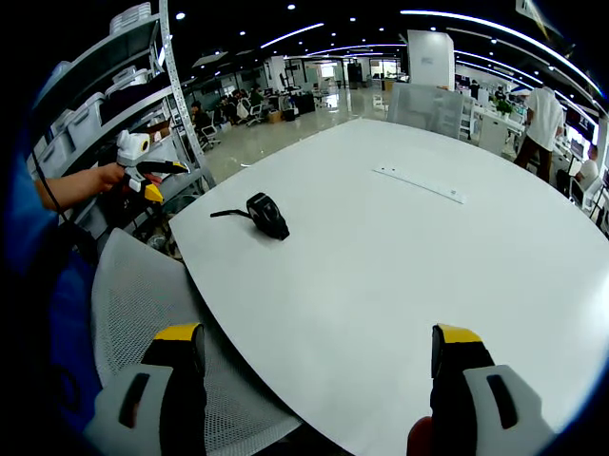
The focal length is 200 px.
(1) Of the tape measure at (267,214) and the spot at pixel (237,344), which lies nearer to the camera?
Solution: the spot at pixel (237,344)
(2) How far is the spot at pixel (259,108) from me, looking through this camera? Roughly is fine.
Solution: 4.83 metres
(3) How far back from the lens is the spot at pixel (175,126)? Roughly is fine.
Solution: 1.05 metres
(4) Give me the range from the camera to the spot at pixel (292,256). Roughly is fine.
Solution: 0.39 metres
